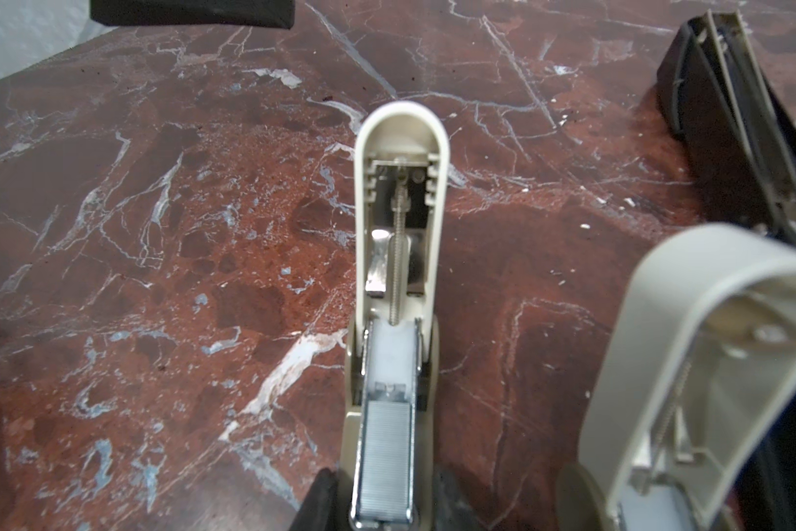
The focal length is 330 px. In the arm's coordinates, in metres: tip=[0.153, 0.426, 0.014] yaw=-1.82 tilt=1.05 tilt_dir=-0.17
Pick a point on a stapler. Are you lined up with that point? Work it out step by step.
Stapler: at (721, 355)
Where the gripper would land, going straight down: (375, 484)
Error right in the image ≈ 0.073 m
Error up in the image ≈ 0.016 m
Image right, in the arm's axes = (cos(yaw), sin(yaw)) = (cos(-1.82), sin(-1.82)) = (-0.247, -0.969)
Image up, in the arm's axes = (-sin(yaw), cos(yaw)) = (0.969, -0.247)
Move = error right × image right + error up × image up = 0.073 × (-0.247, -0.969) + 0.016 × (0.969, -0.247) = (-0.003, -0.075) m
New position = tip + move = (0.153, 0.426) + (-0.003, -0.075) = (0.150, 0.351) m
Distance to move = √((-0.003)² + (-0.075)²) = 0.075 m
Lined up (within 0.02 m)? 0.075 ≥ 0.02, so no
